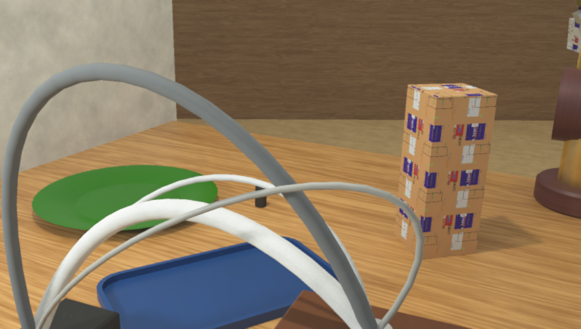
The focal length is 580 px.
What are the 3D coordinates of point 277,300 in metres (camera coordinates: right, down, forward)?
(-0.013, 0.136, 0.577)

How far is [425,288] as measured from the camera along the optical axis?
2.007 ft

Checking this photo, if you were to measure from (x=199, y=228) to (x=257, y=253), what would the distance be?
106 mm

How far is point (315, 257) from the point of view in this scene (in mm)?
651

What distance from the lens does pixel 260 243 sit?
328mm

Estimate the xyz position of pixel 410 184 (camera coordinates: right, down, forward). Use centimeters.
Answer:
(14.2, 2.4, 68.6)

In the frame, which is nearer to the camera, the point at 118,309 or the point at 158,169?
the point at 118,309

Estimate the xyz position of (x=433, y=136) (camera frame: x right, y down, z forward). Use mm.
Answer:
(156, -30, 627)

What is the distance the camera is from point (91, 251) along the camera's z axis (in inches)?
16.15

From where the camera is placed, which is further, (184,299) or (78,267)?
(184,299)

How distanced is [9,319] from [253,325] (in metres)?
0.229

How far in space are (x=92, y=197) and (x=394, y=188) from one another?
0.451 m

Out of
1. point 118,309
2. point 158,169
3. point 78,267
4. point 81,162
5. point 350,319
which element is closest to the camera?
point 350,319

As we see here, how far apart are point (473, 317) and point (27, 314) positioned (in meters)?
0.400

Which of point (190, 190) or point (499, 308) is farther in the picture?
point (190, 190)

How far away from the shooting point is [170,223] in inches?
12.12

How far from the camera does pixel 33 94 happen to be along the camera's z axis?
0.329 m

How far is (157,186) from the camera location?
86.9 centimetres

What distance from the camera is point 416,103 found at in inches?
25.92

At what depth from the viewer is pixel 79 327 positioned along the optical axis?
450 mm

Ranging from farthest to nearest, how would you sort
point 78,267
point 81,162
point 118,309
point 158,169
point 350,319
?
point 81,162, point 158,169, point 118,309, point 78,267, point 350,319

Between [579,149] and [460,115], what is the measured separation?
28.4 centimetres

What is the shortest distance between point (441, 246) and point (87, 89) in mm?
686
